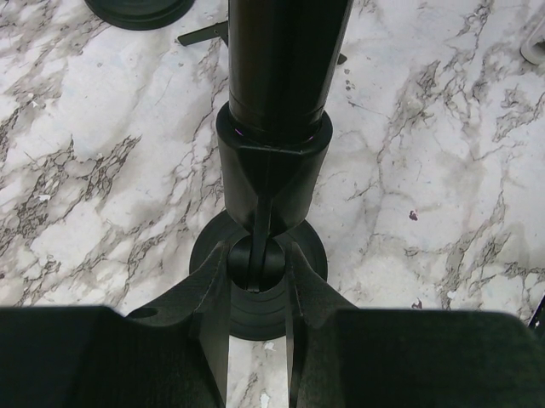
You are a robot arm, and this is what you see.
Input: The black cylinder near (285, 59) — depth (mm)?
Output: 90mm.
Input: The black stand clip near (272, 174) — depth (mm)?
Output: 116mm.
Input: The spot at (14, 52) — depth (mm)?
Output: 299mm.
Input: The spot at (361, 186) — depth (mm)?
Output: 308mm.
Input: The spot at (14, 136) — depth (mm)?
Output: 284mm.
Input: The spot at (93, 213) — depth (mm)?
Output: 277mm.
